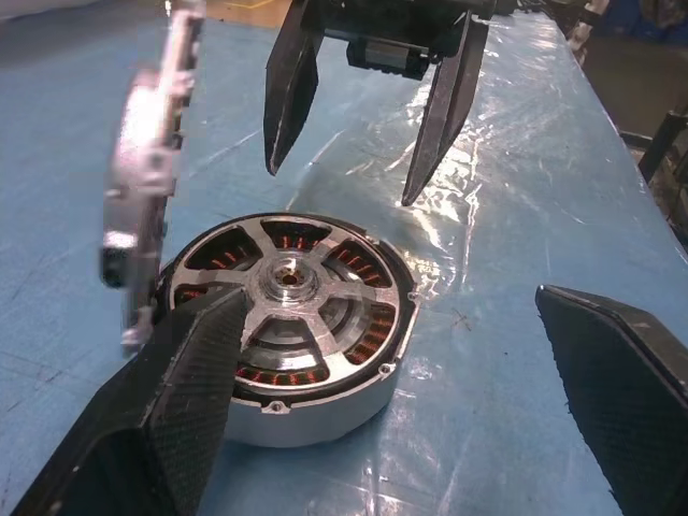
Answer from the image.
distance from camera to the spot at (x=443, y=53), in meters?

0.159 m

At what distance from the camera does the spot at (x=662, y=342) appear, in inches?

2.6 in

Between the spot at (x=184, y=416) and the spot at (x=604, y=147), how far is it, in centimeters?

38.4 cm

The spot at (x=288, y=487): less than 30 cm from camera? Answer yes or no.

yes

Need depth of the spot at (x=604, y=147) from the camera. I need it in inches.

13.5 in

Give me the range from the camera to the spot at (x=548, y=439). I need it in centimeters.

14.4 cm

